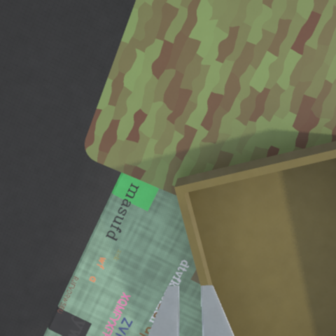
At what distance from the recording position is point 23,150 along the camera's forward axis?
3.999 feet

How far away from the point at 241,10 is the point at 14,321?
135.7 cm

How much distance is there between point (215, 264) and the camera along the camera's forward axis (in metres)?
0.343

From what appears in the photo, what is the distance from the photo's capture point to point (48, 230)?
4.149ft

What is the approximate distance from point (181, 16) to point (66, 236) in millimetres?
1069

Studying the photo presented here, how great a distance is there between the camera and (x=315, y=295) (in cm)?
33.9

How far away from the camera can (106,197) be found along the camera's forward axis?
122.1 centimetres

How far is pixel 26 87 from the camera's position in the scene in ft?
3.866

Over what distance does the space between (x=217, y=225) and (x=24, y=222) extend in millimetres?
1066

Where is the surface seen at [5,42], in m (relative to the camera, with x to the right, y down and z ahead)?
(-0.476, -0.366, 1.159)

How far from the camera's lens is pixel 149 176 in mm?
336

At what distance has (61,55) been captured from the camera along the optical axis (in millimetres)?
1149

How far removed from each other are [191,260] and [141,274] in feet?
0.157

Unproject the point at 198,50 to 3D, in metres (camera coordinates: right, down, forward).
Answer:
(0.025, -0.095, 0.311)

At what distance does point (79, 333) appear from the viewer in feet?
1.230

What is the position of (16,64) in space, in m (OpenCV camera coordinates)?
(-0.445, -0.305, 1.168)
